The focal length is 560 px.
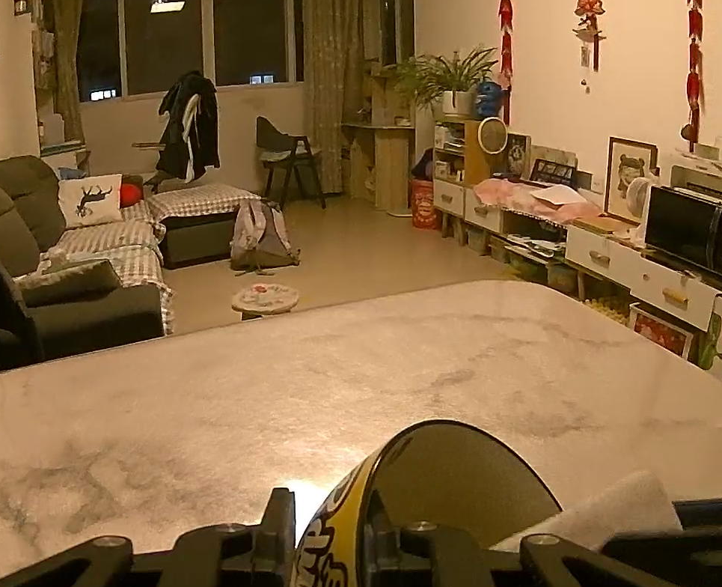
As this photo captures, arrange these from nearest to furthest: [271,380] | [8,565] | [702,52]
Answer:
[8,565]
[271,380]
[702,52]

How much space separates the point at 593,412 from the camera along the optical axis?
0.357 meters

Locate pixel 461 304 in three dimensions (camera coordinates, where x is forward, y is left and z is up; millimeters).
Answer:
(533, -97, -9)

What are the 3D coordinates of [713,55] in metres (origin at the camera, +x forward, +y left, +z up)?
(1.865, -1.492, 1.070)

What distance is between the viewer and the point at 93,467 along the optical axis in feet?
0.940

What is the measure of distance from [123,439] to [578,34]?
295.2 centimetres

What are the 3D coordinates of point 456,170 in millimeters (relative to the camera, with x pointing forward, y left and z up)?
(3287, -573, 751)

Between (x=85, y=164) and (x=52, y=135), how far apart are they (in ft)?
1.136

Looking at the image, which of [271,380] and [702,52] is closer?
[271,380]

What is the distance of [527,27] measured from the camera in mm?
2855

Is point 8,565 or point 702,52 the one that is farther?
point 702,52

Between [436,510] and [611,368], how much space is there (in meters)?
0.314

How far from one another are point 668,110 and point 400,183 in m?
2.189

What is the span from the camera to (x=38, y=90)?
3.279 m

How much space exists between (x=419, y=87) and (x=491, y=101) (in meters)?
0.568

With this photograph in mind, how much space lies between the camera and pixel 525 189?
2833 millimetres

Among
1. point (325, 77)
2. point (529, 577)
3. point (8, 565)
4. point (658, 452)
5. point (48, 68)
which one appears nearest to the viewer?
point (529, 577)

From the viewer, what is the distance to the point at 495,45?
3136 millimetres

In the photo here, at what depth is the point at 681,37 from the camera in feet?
6.522

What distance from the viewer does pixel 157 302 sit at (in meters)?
1.198

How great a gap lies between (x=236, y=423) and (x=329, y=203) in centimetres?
419.0

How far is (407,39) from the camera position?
4.043 meters

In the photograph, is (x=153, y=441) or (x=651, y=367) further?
(x=651, y=367)
